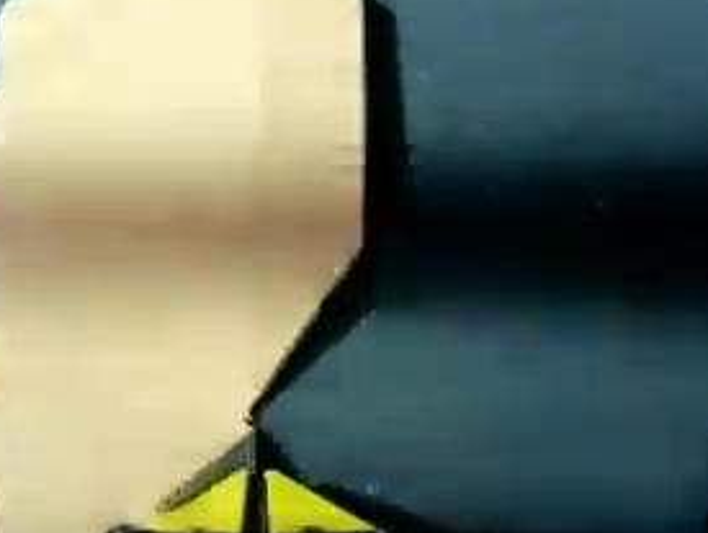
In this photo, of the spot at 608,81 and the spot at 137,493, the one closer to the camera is the spot at 608,81.
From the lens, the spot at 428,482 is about eleven centimetres away.
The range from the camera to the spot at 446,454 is ten centimetres.
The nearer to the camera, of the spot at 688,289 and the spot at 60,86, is the spot at 688,289.
